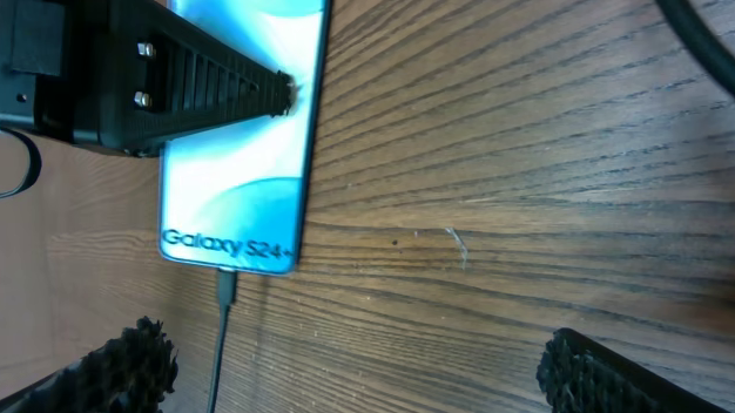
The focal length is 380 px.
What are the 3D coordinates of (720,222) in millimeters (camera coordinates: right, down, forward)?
(95, 4, 102)

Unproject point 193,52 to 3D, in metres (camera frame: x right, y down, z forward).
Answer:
(-0.077, -0.068, 0.167)

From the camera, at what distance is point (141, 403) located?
0.267ft

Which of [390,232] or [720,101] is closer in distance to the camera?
[720,101]

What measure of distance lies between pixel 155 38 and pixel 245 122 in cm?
5.3

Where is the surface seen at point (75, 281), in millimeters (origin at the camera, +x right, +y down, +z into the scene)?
(-451, 115, 583)

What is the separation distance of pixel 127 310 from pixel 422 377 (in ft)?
1.303

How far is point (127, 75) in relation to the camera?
0.153 meters

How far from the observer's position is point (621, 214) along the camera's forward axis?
0.116 metres

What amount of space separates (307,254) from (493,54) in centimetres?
13.7

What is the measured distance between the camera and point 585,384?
0.082 metres

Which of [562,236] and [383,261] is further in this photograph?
[383,261]

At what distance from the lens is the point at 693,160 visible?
10.5 cm

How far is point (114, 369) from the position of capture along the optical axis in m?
0.071

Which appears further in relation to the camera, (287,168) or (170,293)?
(170,293)

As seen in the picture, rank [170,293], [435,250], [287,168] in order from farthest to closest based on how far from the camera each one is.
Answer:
[170,293] > [287,168] > [435,250]

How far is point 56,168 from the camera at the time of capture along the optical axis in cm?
62.4

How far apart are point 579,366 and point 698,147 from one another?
0.233 ft

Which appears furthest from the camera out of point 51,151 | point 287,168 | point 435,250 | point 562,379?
point 51,151

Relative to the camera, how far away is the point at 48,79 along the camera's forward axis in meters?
0.138

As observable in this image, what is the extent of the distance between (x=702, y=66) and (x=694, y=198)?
0.036 metres

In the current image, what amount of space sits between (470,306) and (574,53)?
98 millimetres

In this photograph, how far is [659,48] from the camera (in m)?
0.108
